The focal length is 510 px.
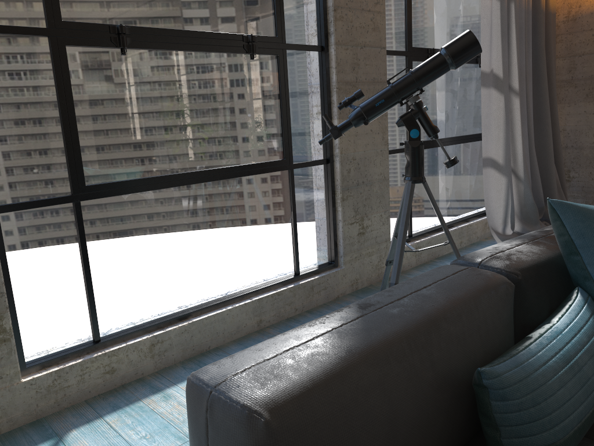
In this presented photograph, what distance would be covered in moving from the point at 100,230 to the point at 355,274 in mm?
1589

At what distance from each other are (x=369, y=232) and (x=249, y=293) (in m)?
0.93

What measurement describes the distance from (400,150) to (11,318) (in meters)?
2.47

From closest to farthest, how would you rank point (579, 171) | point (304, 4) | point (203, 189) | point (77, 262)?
point (77, 262)
point (203, 189)
point (304, 4)
point (579, 171)

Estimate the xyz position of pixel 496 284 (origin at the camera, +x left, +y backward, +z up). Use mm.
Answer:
(-454, -1172, -139)

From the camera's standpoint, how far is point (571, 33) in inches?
177

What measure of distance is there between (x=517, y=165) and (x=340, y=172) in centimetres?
174

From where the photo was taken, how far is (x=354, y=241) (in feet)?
10.3

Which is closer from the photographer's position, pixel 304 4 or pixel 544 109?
pixel 304 4

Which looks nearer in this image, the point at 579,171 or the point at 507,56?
the point at 507,56

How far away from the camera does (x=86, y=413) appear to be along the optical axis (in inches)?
78.4

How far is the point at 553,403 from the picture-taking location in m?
0.95

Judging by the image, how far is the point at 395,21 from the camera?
3.27 metres

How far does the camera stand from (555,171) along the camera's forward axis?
4286 mm

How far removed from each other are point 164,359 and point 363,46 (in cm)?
202

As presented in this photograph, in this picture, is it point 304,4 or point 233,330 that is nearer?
point 233,330

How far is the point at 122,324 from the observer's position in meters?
2.24

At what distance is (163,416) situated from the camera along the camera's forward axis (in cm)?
194

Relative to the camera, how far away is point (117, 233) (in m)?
2.18

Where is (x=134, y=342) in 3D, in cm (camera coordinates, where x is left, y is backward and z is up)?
(70, -221, -51)

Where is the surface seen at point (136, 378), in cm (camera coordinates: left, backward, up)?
(70, -224, -68)

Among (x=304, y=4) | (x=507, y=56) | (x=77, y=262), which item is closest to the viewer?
(x=77, y=262)

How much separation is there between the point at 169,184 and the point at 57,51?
0.69 meters
